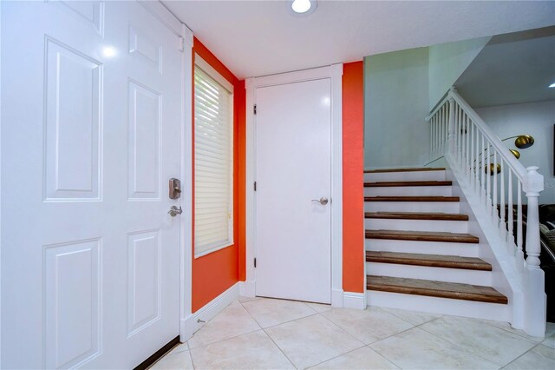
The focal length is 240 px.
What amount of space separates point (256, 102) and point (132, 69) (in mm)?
1263

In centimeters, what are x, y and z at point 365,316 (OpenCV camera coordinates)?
(71, 106, 198)

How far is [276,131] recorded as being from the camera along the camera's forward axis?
2.37m

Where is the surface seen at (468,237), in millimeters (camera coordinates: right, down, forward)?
(1800, 494, 2295)

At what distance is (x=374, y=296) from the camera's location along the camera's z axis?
85.0 inches

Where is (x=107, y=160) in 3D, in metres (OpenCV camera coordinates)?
(-0.82, -0.12, 1.17)

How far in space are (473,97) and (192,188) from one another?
3.74 meters

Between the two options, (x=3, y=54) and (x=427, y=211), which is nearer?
(x=3, y=54)

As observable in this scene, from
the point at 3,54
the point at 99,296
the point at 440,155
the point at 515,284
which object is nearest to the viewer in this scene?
the point at 3,54

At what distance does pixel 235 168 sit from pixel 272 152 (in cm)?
41

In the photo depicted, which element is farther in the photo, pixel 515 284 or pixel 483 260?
pixel 483 260

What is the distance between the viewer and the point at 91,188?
1104 mm

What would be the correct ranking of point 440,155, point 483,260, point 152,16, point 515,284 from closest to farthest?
point 152,16
point 515,284
point 483,260
point 440,155

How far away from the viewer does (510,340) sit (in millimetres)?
1633

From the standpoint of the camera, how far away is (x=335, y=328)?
179 cm

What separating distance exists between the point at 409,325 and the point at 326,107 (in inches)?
74.3

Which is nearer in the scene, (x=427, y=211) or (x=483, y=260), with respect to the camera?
(x=483, y=260)

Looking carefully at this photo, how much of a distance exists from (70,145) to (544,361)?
2.73m

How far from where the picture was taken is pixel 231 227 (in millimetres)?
2363

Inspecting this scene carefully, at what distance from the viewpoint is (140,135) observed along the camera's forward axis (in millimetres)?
1365

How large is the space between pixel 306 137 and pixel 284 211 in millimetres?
727

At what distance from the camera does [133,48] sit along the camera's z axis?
132 cm

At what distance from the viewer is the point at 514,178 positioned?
3.38m
